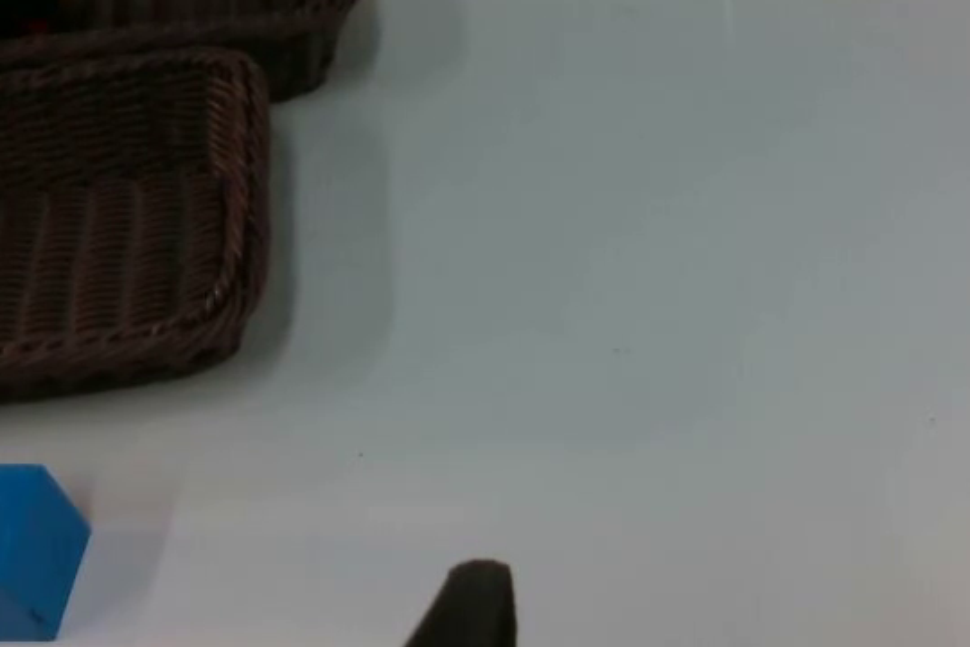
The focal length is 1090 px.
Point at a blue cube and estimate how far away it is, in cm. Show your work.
Location: (27, 549)
Opposite edges: (40, 466), (40, 640)
Apparent size = 640 − 466 = 174 px
Physical size ≈ 6.6 cm
Depth = focal length × physical size / apparent size = 1090 × 6.6 / 174 = 41.3 cm
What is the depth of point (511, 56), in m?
0.637
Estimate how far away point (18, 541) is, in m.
0.392
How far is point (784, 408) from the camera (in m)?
0.468
